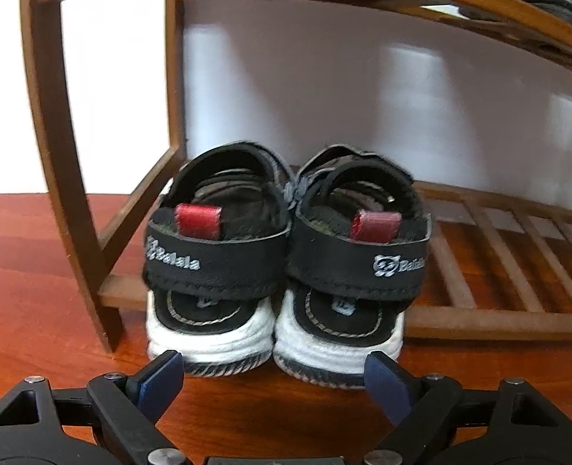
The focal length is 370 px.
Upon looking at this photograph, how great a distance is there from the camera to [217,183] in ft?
0.66

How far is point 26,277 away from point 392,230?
0.34 m

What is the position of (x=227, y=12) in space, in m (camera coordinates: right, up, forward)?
(-0.056, 0.222, 0.316)

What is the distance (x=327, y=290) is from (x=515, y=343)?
23.5 cm

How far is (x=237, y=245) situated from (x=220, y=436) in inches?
5.15

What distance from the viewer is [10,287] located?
11.18 inches

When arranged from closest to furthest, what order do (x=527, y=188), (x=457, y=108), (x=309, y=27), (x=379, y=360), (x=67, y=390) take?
(x=67, y=390) → (x=379, y=360) → (x=309, y=27) → (x=457, y=108) → (x=527, y=188)

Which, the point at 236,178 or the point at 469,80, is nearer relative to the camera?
the point at 236,178

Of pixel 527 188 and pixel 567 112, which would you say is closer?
pixel 567 112

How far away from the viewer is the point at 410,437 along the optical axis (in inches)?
2.55

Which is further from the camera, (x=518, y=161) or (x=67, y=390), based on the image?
(x=518, y=161)

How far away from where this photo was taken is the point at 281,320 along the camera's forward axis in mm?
177

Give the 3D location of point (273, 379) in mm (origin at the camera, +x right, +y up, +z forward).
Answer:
(-8, -101, 239)

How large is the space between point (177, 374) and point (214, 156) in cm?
11.9

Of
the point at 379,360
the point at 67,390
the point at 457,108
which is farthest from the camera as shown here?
the point at 457,108

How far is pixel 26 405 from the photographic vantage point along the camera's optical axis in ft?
0.24

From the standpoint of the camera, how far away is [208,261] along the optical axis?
0.15m

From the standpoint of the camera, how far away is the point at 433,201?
16.34 inches

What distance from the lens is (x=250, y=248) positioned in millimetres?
154

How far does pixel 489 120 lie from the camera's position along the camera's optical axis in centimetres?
36.1

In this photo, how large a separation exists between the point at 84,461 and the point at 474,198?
0.43m

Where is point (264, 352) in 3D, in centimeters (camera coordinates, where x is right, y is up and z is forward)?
(-1.1, -5.9, 17.5)

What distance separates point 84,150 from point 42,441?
17.17 inches
